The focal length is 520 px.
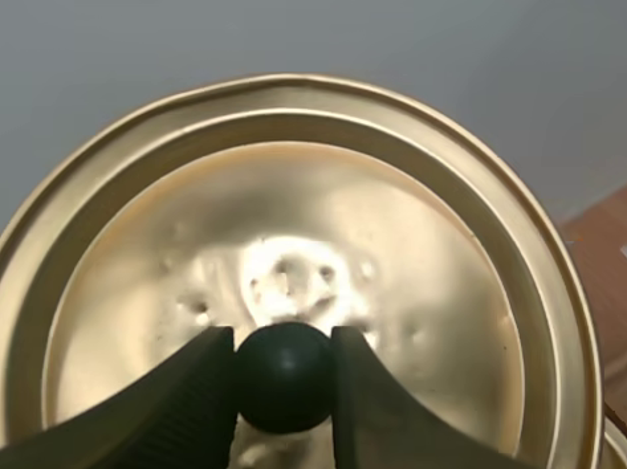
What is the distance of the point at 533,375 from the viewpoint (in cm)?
14.0

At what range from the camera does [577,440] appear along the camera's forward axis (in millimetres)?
130

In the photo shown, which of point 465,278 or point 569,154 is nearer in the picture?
point 465,278

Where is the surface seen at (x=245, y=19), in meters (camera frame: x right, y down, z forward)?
(-0.034, -0.110, 0.260)

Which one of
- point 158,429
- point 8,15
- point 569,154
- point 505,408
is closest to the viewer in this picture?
point 158,429

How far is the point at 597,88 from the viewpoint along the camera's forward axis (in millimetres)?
385

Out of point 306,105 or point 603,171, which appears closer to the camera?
point 306,105

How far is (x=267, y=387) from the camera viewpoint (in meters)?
0.120

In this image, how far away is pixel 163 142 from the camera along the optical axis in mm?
146

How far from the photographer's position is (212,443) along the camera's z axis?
0.108 metres

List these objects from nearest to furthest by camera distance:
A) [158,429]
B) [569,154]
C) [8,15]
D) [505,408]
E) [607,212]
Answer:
[158,429] → [505,408] → [8,15] → [569,154] → [607,212]

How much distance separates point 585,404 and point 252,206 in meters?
0.104

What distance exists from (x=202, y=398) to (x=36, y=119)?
0.213 meters

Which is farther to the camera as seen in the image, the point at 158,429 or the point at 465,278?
the point at 465,278

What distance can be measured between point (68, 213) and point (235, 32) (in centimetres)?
15.7

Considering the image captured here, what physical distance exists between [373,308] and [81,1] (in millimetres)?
193

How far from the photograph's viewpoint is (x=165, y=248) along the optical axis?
15.0cm

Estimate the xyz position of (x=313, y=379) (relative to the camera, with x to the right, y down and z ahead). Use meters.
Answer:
(0.000, 0.033, 0.120)

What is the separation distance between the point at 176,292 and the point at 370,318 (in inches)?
2.16

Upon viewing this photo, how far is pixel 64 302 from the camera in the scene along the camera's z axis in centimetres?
14.7

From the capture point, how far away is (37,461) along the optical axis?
0.208 ft

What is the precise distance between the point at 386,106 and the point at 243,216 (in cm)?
5.2

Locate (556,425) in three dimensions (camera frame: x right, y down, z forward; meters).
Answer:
(0.063, 0.049, 0.132)
